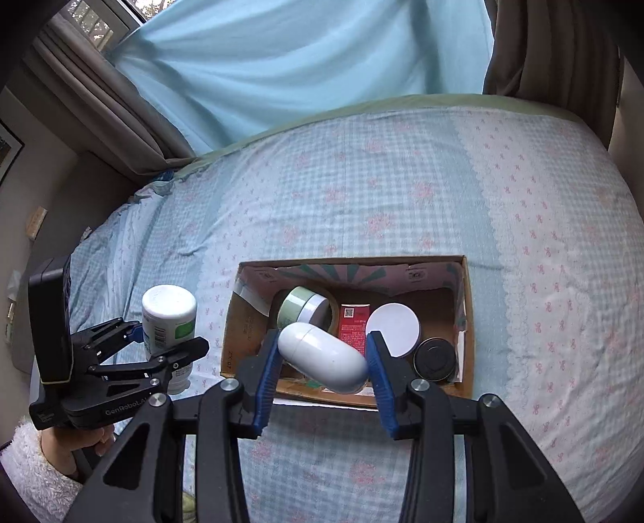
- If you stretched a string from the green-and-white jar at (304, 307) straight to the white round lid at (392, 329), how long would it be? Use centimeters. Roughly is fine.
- ~11 cm
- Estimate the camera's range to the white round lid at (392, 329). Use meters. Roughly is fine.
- ~0.28 m
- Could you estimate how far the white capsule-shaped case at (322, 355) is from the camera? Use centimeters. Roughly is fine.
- ~10 cm
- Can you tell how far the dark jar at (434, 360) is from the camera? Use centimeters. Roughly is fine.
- ~26 cm
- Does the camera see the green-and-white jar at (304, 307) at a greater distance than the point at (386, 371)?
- yes
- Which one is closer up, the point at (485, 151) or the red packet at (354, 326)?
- the red packet at (354, 326)
